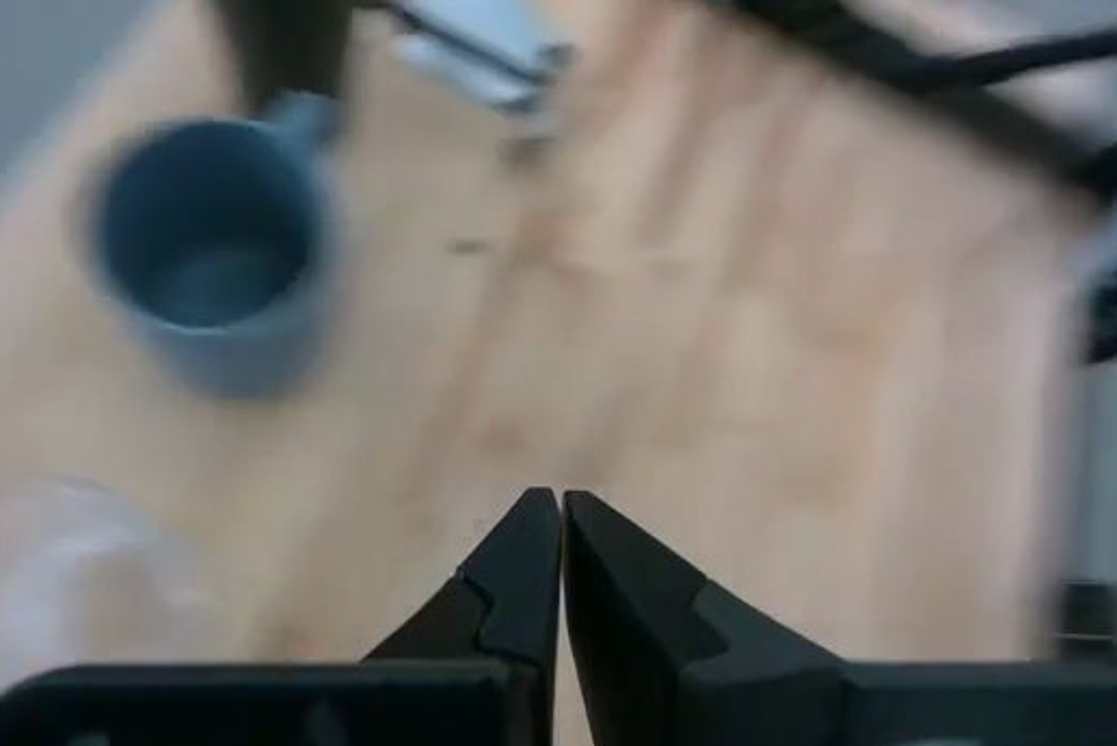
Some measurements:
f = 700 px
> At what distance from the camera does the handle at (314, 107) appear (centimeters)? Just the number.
31
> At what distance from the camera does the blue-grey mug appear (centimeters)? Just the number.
31
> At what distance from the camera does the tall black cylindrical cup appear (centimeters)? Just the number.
28
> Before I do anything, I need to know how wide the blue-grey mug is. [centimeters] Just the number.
8
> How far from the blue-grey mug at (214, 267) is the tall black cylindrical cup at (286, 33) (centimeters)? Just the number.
10
